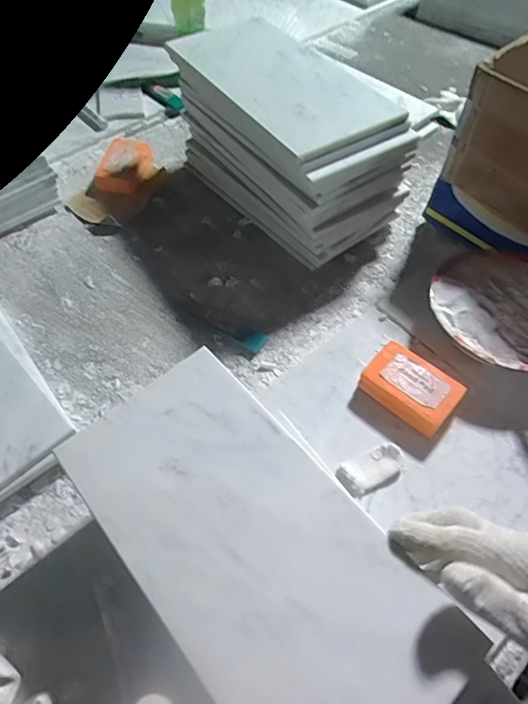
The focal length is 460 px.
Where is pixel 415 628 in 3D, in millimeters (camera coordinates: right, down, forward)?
(97, 177, 295)

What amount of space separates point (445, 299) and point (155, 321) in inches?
13.46

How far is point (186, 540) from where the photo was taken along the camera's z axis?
32.5cm

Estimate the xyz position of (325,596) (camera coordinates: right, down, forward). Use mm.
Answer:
(41, 163, 308)

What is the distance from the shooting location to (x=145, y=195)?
71.1 centimetres

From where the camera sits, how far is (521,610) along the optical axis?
0.898 ft

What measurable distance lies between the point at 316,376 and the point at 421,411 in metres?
0.118

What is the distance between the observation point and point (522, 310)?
1.638 ft

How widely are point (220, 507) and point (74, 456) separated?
0.406 ft

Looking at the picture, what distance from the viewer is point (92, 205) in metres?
0.704

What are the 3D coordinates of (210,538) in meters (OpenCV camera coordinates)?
(-0.038, 0.132, 0.326)

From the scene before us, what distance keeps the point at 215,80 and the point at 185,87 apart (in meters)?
0.108

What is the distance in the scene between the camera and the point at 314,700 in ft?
0.914

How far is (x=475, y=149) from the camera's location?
53.0cm

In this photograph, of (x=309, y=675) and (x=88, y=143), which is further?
(x=88, y=143)

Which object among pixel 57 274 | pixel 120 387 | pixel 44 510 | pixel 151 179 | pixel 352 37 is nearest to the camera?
pixel 44 510

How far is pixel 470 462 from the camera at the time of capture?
458mm

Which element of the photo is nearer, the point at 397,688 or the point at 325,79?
the point at 397,688

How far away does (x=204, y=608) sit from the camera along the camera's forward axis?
0.993 ft

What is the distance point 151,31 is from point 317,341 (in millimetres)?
898

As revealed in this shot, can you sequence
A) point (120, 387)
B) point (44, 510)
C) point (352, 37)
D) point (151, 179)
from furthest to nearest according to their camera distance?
point (352, 37) > point (151, 179) > point (120, 387) > point (44, 510)

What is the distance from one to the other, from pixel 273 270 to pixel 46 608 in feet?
1.459

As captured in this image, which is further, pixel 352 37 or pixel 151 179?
pixel 352 37
